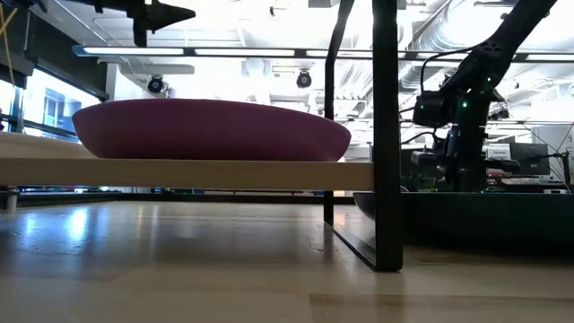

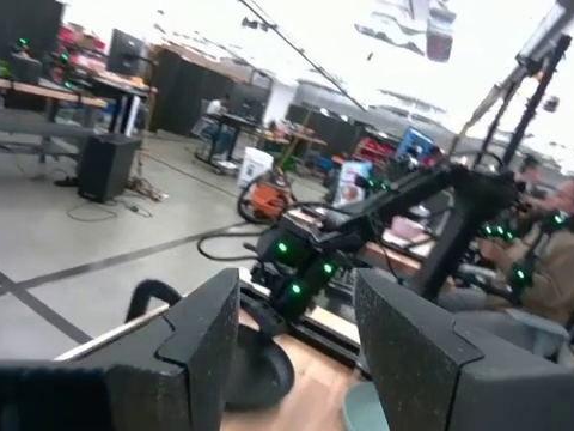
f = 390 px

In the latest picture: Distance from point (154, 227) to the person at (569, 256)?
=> 3.0 meters or so.
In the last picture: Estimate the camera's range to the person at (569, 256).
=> 1.7 meters or so.
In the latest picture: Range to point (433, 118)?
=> Around 5.3 meters.
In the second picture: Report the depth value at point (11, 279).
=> It's about 2.0 meters away.
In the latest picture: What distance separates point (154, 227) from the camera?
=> About 3.4 meters from the camera.
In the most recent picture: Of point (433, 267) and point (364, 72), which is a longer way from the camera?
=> Point (364, 72) is the farther one.
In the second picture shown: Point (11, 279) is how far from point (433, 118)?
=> I'd say 5.0 meters.
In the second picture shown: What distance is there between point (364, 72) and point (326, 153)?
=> About 1.2 meters apart.
